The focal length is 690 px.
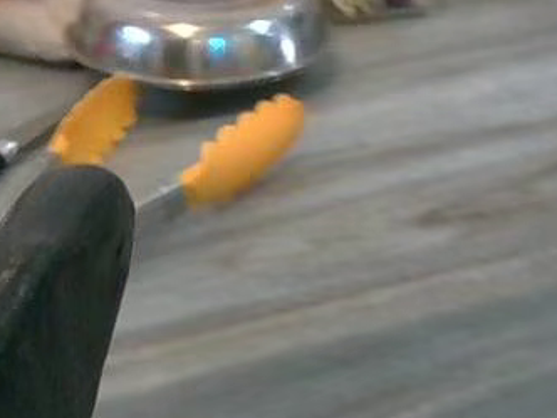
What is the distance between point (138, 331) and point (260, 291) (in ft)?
0.158

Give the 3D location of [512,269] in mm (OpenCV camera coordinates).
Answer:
(94, 24, 268)

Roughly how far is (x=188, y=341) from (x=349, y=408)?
0.063m

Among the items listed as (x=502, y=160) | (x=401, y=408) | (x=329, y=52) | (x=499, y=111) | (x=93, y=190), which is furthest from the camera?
(x=329, y=52)

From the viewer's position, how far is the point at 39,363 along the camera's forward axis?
0.071 metres

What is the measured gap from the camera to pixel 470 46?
497 millimetres

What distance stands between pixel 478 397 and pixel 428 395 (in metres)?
0.016

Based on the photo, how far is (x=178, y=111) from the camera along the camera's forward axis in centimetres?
41.7

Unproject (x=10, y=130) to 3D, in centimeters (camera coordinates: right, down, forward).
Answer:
(-15.7, -4.7, 40.5)

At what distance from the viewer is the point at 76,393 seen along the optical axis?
0.083 meters

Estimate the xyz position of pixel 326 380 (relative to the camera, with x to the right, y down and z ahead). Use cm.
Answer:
(1.6, 5.6, 22.5)

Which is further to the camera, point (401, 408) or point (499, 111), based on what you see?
point (499, 111)

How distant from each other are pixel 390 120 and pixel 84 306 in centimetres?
32.7

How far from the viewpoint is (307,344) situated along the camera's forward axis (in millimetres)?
240

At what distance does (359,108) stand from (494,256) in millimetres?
160

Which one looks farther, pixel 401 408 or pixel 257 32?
pixel 257 32

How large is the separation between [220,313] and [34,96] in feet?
0.858

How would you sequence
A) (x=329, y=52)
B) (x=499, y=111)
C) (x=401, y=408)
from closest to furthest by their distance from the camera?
(x=401, y=408) < (x=499, y=111) < (x=329, y=52)

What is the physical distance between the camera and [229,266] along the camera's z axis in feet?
0.920

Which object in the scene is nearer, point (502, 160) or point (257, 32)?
point (502, 160)

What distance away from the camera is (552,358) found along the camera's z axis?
0.227 m

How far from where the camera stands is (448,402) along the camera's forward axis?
0.214 metres

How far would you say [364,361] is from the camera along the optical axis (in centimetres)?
23.1
